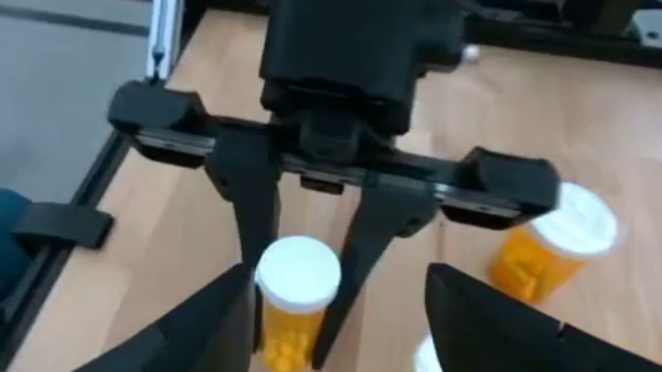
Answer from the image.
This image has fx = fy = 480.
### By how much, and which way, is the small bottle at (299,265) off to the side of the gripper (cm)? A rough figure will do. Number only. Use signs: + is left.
1

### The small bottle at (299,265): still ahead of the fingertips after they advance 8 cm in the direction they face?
nope

